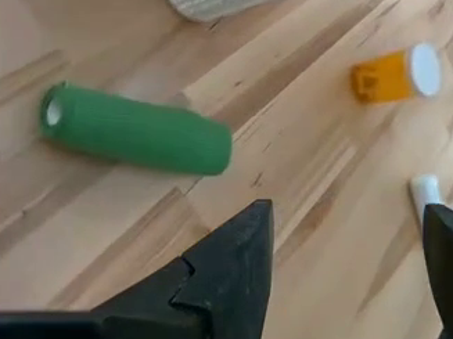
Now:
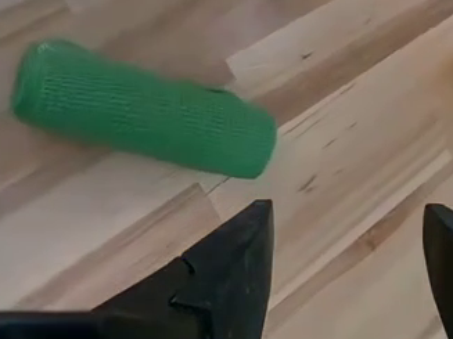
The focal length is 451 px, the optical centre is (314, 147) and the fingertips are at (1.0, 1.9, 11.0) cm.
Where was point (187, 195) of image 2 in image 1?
[171, 196]
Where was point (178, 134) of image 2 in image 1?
[167, 142]
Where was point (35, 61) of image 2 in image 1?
[64, 96]
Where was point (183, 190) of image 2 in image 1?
[167, 193]
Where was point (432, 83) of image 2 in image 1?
[330, 95]
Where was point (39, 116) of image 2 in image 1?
[70, 136]
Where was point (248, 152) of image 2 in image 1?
[214, 157]
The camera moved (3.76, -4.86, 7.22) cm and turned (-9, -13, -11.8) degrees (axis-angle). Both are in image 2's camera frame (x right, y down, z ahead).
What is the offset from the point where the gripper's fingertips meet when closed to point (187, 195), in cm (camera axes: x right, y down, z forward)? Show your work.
Match in image 1: (171, 196)
Lens distortion: small
With the camera's turn undone = (171, 196) rotated by (9, 13, 11.8) degrees = (278, 106)
Parallax in x = 278 - 187 = 91 px
Pixels from centre = 278 - 314 = -36 px
Depth = (focal length · move right - pixels from centre · move ahead) / parallax = (451 · 3.76 - (-36) · 7.22) / 91 = (1695.76 - (-259.92)) / 91 = 1955.68 / 91 = 21.5 cm
Right of the camera = (x - centre x) · depth / focal length = (187 - 314) · 21.5 / 451 = -6.1 cm
Down from the camera = (y - centre y) · depth / focal length = (195 - 147) · 21.5 / 451 = 2.3 cm
Offset = (right, down, depth) - fingertips = (-6.1, 2.3, 21.5) - (1.0, 1.9, 11.0) = (-7.1, 0.4, 10.5) cm
Between the fingers? no
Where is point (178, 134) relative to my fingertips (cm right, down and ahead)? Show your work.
Match in image 1: (167, 142)
Lens distortion: small
With the camera's turn undone = (167, 142) rotated by (9, 13, 11.8) degrees = (283, 53)
Parallax in x = 283 - 178 = 105 px
Pixels from centre = 283 - 314 = -31 px
Depth = (focal length · move right - pixels from centre · move ahead) / parallax = (451 · 3.76 - (-31) · 7.22) / 105 = (1695.76 - (-223.82)) / 105 = 1919.58 / 105 = 18.3 cm
Right of the camera = (x - centre x) · depth / focal length = (178 - 314) · 18.3 / 451 = -5.5 cm
Down from the camera = (y - centre y) · depth / focal length = (134 - 147) · 18.3 / 451 = -0.5 cm
Offset = (right, down, depth) - fingertips = (-5.5, -0.5, 18.3) - (1.0, 1.9, 11.0) = (-6.5, -2.4, 7.3) cm
Between the fingers? no
